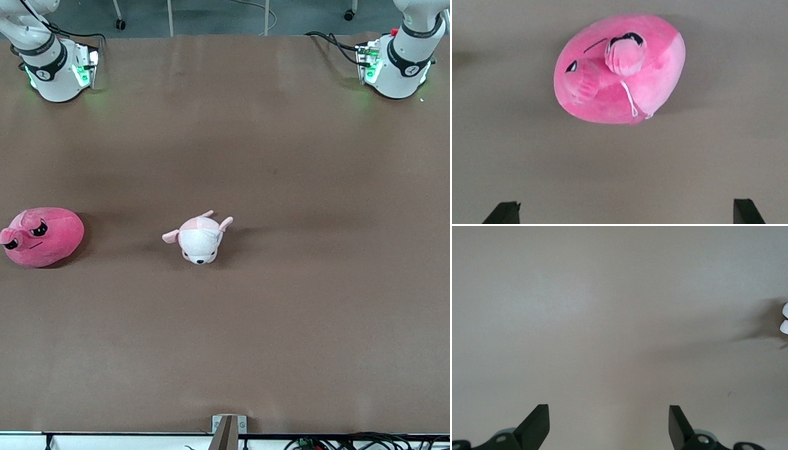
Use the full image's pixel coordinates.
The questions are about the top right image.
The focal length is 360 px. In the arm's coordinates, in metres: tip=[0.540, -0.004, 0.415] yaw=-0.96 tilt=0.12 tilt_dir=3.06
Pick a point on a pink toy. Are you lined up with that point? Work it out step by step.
Pink toy: pixel (620, 68)
Going straight down, the gripper lands at: (658, 73)
Error right in the picture ≈ -0.038 m
Error up in the picture ≈ 0.018 m
Picture right, in the arm's axes = (cos(yaw), sin(yaw)) = (cos(-0.96), sin(-0.96)) = (0.574, -0.819)
Picture up, in the arm's axes = (-sin(yaw), cos(yaw)) = (0.819, 0.574)
Move = error right × picture right + error up × picture up = -0.038 × (0.574, -0.819) + 0.018 × (0.819, 0.574) = (-0.007, 0.041) m
New position = tip + move = (0.540, -0.004) + (-0.007, 0.041) = (0.533, 0.037) m
Length of the move = √((-0.007)² + 0.041²) = 0.042 m
Lined up (within 0.02 m)? 0.042 ≥ 0.02, so no
